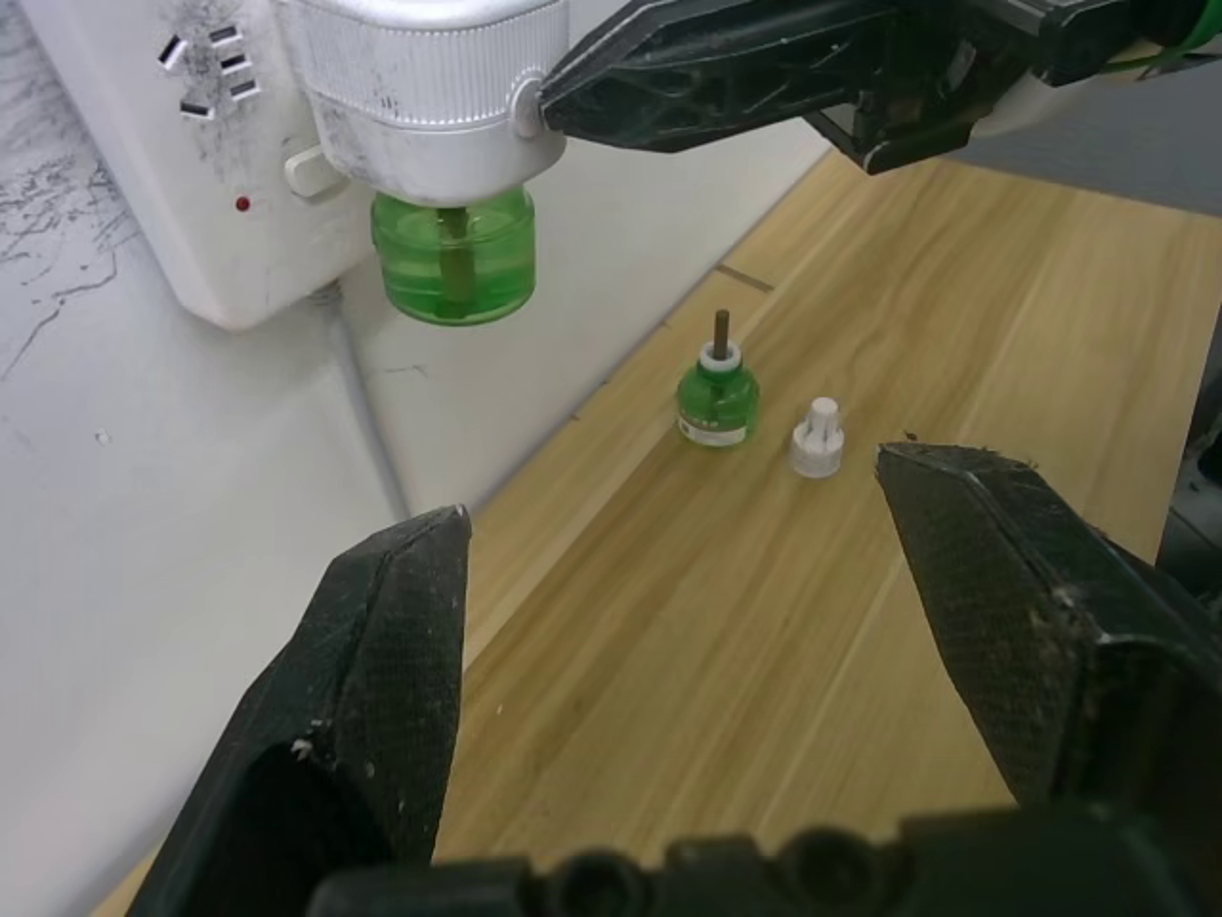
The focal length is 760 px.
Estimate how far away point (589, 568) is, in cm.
38.8
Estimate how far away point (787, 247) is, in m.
0.56
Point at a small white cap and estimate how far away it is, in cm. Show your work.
Position in the image: (820, 436)
Endpoints: (817, 398), (817, 478)
Size in pixels = 478 − 398 = 80 px
Actual size ≈ 4.4 cm
Depth = focal length × actual size / size in pixels = 760 × 4.4 / 80 = 41.8 cm
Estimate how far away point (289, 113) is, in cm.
19.0
